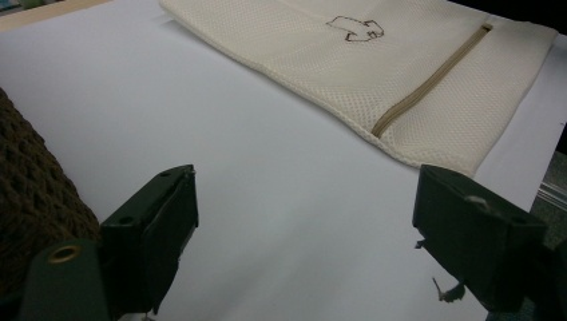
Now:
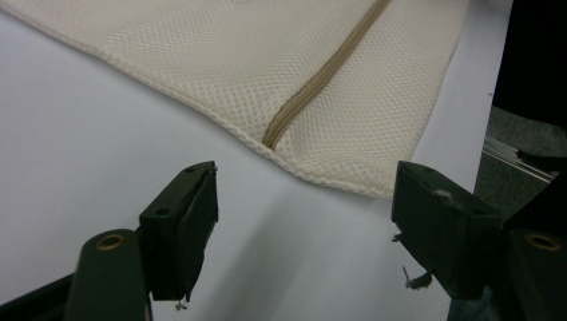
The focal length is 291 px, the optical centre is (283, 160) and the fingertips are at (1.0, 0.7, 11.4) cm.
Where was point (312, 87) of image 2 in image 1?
[408, 101]
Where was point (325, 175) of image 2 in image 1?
[416, 158]
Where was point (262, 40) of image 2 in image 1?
[373, 67]
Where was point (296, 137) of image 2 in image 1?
[396, 130]
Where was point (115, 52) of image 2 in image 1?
[274, 68]
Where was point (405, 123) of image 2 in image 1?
[481, 133]
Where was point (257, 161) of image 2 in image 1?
[365, 146]
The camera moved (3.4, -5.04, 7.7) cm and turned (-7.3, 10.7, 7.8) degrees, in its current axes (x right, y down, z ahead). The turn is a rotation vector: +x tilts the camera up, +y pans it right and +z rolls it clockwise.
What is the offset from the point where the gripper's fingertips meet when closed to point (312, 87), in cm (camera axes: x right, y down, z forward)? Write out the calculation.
In image 1: (408, 101)
Lens distortion: small
Corrected for the turn = (408, 101) rotated by (7.3, -10.7, -7.8) degrees = (340, 53)
Parallax in y = 53 - 87 = -34 px
Pixels from centre = 53 - 160 = -107 px
Depth = (focal length × move down - pixels from centre × move ahead) / parallax = (291 × (-5.04) - (-107) × 7.7) / (-34) = (-1466.64 - (-823.9)) / (-34) = -642.74 / (-34) = 18.9 cm
Right of the camera = (x - centre x) × depth / focal length = (312 - 283) × 18.9 / 291 = 1.9 cm
Down from the camera = (y - centre y) × depth / focal length = (87 - 160) × 18.9 / 291 = -4.7 cm
From the fingertips = (right, down, depth) - fingertips = (1.9, -4.7, 18.9) - (1.0, 0.7, 11.4) = (0.9, -5.4, 7.5) cm
Would the fingertips close on that exact spot? no
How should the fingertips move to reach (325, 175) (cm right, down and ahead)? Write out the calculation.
In image 1: (416, 158)
Lens distortion: small
Corrected for the turn = (416, 158) rotated by (7.3, -10.7, -7.8) degrees = (352, 108)
Parallax in y = 108 - 175 = -67 px
Pixels from centre = 108 - 160 = -52 px
Depth = (focal length × move down - pixels from centre × move ahead) / parallax = (291 × (-5.04) - (-52) × 7.7) / (-67) = (-1466.64 - (-400.4)) / (-67) = -1066.24 / (-67) = 15.9 cm
Right of the camera = (x - centre x) × depth / focal length = (325 - 283) × 15.9 / 291 = 2.3 cm
Down from the camera = (y - centre y) × depth / focal length = (175 - 160) × 15.9 / 291 = 0.8 cm
From the fingertips = (right, down, depth) - fingertips = (2.3, 0.8, 15.9) - (1.0, 0.7, 11.4) = (1.3, 0.1, 4.5) cm
Would the fingertips close on that exact spot? no
